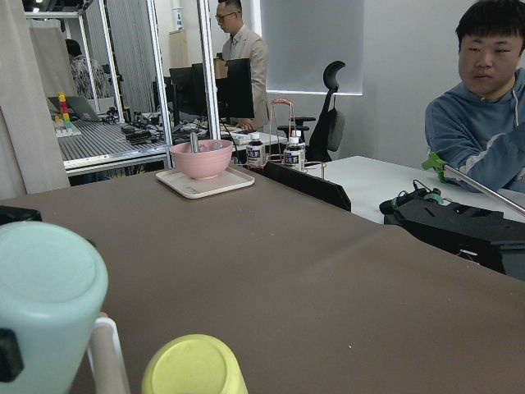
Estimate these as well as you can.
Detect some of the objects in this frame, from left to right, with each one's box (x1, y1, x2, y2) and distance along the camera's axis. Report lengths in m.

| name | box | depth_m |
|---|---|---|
| yellow cup | [142, 334, 248, 394] | 0.225 |
| beige tray | [156, 167, 254, 199] | 1.162 |
| pink bowl | [170, 140, 233, 180] | 1.131 |
| dark bottle | [246, 132, 266, 167] | 1.254 |
| dark bottle | [284, 136, 305, 171] | 1.141 |

